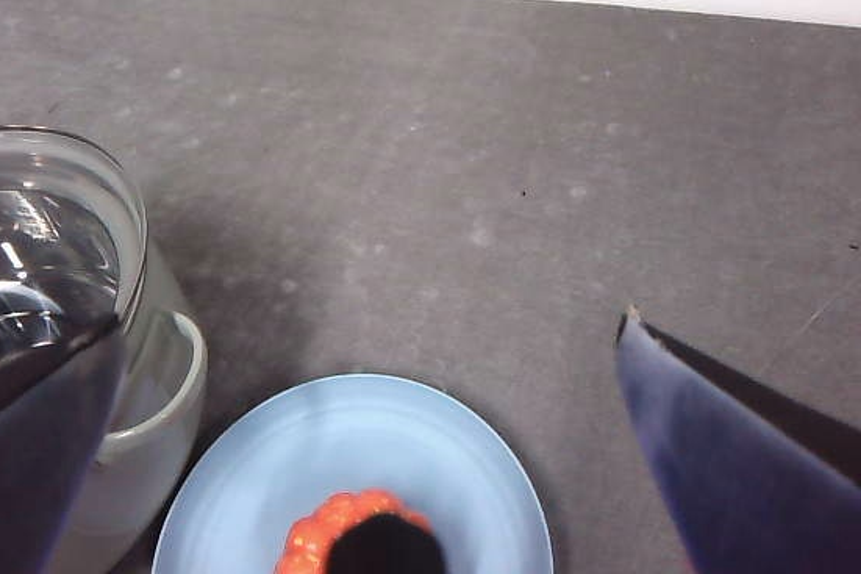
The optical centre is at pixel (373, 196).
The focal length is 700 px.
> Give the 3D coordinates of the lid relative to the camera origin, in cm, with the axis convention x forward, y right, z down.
(43.5, -22.6, 2.1)
